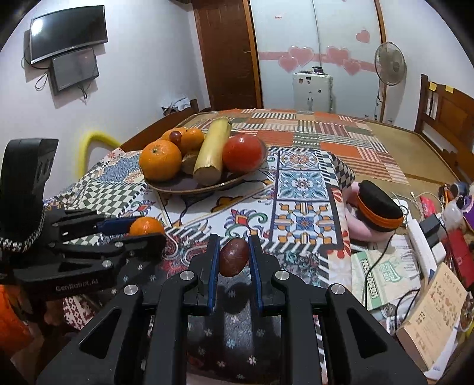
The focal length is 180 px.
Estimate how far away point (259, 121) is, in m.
1.007
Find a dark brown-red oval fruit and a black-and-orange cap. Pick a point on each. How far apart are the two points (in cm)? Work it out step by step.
Dark brown-red oval fruit: pixel (234, 256), depth ≈ 11.3 cm
Black-and-orange cap: pixel (379, 207), depth ≈ 27.4 cm
Offset in the image plane ≈ 29.2 cm
Depth offset = 27.4 − 11.3 = 16.1 cm
Straight-line distance = √(offset in the image plane² + depth offset²) = √(29.2² + 16.1²) = 33.3 cm
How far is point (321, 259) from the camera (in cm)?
14.2
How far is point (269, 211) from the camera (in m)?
0.201
